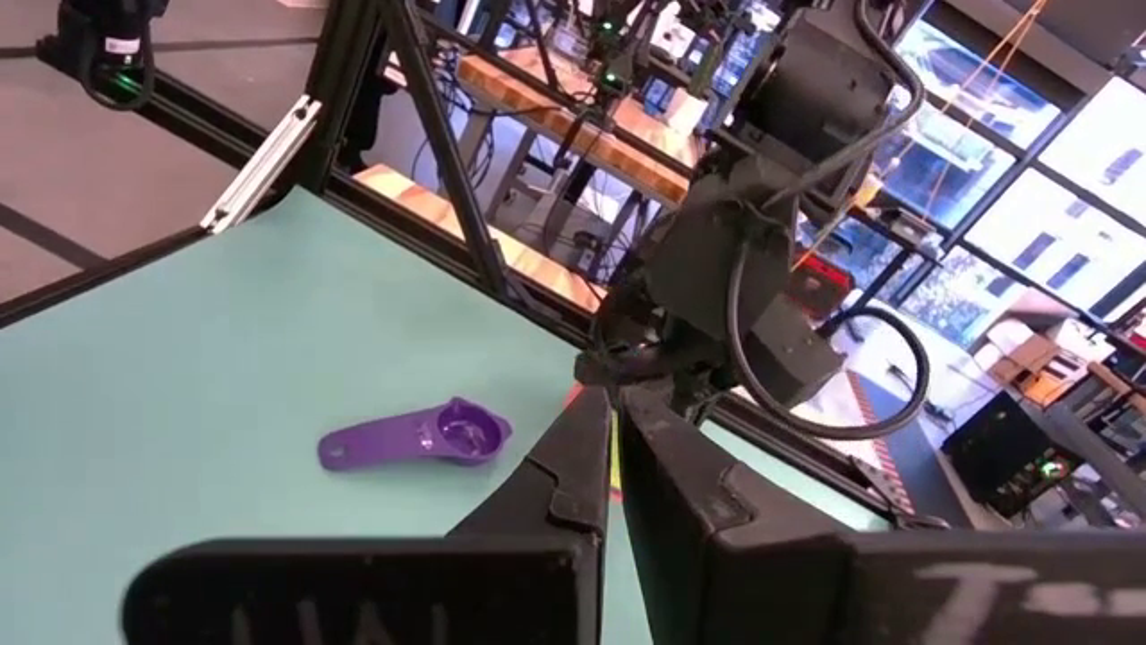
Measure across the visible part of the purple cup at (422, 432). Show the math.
Actual size ≈ 13.4 cm
Edges: (322, 438), (511, 428)
Size in the image = √((511 - 322)² + (438 - 428)²) = 189 px
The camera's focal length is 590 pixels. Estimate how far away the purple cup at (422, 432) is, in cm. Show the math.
Depth = focal length × actual size / size in the image = 590 × 13.4 / 189 = 41.8 cm
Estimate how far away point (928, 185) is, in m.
3.69
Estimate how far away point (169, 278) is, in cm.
42.1
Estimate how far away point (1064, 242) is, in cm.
366.9
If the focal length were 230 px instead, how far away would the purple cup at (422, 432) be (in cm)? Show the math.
Depth = focal length × actual size / size in the image = 230 × 13.4 / 189 = 16.3 cm
